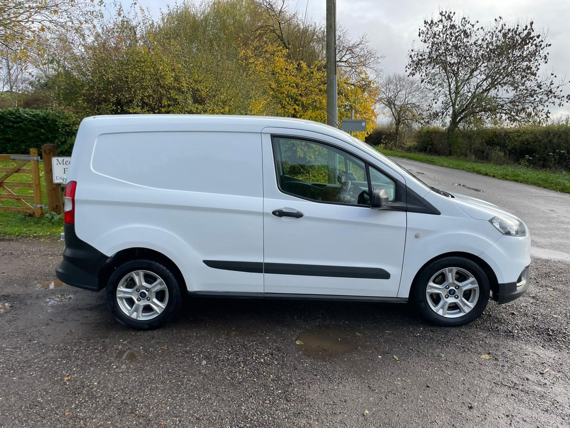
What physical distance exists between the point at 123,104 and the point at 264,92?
14.6 feet

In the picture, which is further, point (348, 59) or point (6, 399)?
point (348, 59)

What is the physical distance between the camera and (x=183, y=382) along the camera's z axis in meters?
3.06

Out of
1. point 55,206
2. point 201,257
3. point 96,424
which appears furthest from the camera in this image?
point 55,206

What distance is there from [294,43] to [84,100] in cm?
1022

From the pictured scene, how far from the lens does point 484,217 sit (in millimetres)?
3840

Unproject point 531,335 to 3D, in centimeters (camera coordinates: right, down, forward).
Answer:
(236, 116, 386)

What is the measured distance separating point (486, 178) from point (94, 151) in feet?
57.6

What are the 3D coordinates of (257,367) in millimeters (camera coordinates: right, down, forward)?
(-219, 1241, 3262)

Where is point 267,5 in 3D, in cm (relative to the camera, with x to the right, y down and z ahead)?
(-73, -876, 1700)

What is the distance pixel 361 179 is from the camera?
3.88m

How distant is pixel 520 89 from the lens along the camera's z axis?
25516mm

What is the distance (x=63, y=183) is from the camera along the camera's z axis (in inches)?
309

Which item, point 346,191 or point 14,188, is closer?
point 346,191

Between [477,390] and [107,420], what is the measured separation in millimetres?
2625

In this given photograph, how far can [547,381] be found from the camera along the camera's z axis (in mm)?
3137

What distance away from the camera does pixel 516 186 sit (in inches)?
603

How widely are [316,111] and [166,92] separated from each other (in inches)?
238

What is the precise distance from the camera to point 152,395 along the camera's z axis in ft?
9.50

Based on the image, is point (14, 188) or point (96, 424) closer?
point (96, 424)

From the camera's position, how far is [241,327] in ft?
13.0

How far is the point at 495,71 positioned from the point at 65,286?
28381 mm

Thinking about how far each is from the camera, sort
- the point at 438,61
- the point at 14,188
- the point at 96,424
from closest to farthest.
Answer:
1. the point at 96,424
2. the point at 14,188
3. the point at 438,61
